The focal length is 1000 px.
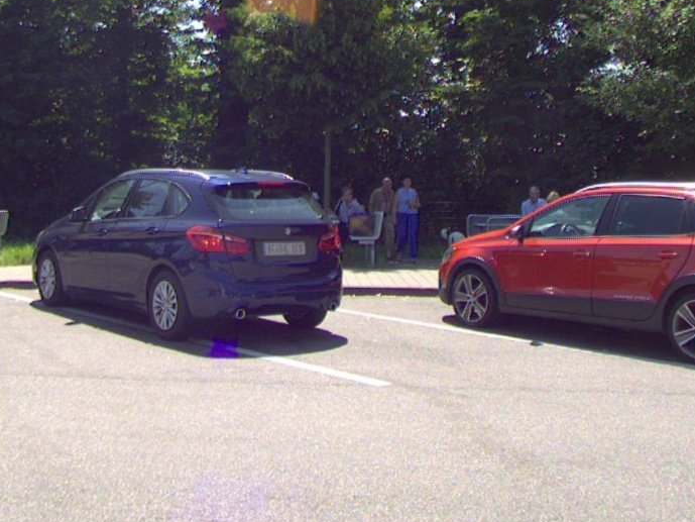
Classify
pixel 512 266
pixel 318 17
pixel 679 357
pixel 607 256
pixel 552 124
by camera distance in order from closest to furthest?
pixel 679 357 → pixel 607 256 → pixel 512 266 → pixel 318 17 → pixel 552 124

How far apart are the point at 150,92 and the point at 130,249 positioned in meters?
20.1

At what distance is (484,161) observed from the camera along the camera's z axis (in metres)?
26.1

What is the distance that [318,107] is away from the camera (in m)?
18.0

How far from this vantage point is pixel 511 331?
403 inches

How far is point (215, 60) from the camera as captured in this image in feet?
82.0

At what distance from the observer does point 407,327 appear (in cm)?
1033

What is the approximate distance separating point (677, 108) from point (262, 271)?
1268 cm

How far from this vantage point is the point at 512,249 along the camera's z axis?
10322mm

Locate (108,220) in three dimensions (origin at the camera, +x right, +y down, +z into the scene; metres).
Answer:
(-2.51, -0.40, 10.26)

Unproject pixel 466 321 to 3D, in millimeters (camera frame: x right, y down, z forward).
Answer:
(1192, 588, 10699)

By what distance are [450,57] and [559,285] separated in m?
22.6

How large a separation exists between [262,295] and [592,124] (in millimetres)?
17292

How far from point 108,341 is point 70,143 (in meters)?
20.2

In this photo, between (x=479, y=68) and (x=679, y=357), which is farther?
(x=479, y=68)

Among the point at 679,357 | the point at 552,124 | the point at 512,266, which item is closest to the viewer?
the point at 679,357

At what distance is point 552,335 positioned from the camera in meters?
10.0

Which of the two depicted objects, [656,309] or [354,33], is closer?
[656,309]

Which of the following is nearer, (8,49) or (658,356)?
(658,356)

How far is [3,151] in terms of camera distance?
25.8 metres

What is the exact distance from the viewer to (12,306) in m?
11.1

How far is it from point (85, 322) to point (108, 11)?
2102 centimetres

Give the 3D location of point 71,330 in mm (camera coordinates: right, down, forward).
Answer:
(-2658, 654, 9445)
